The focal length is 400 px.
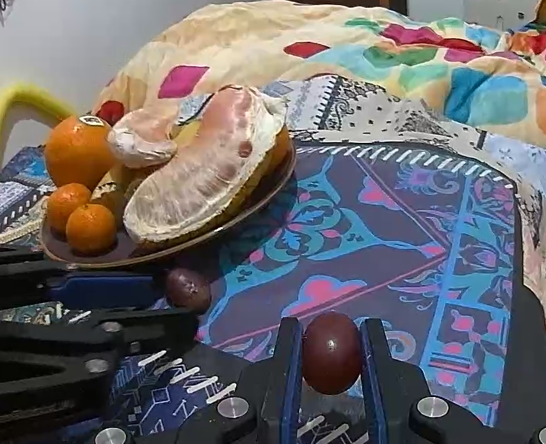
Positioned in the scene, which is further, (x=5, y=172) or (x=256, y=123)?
(x=5, y=172)

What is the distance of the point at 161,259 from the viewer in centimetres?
22.0

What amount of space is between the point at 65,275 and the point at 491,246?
0.218 metres

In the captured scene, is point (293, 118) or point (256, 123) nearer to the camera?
point (256, 123)

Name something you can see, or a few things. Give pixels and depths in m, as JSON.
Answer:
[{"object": "loose passion fruit", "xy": [188, 287], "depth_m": 0.196}]

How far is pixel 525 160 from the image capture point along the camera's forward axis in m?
0.398

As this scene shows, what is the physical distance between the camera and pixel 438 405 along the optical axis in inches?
2.83

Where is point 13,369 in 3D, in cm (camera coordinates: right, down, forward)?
(-8.0, 4.2, 9.5)

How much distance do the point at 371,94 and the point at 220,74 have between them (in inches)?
11.33

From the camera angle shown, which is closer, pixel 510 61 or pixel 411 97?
pixel 411 97

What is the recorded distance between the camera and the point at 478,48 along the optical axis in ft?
2.475

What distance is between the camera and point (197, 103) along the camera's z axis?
0.584m

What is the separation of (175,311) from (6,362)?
8.4cm

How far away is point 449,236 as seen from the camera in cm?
20.5

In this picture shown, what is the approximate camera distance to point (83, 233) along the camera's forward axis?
22.5 cm

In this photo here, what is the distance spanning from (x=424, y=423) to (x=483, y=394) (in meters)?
0.084

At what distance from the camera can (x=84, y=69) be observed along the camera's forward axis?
143.3 cm

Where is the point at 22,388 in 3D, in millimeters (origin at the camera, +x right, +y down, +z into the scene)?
(-71, 44, 87)
